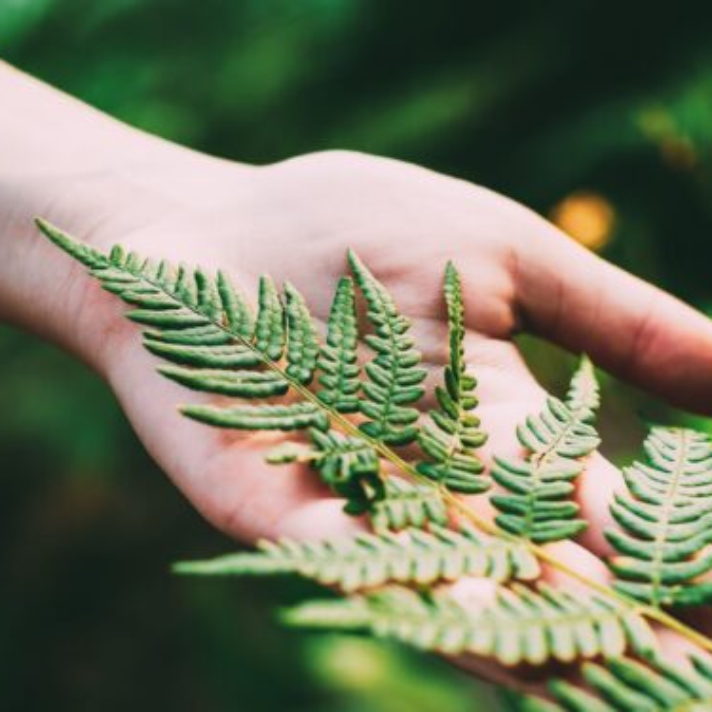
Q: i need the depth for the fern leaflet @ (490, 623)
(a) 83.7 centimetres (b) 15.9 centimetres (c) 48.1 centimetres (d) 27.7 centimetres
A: (d)
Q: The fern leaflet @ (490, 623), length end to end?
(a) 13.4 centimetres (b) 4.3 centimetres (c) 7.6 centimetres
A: (c)
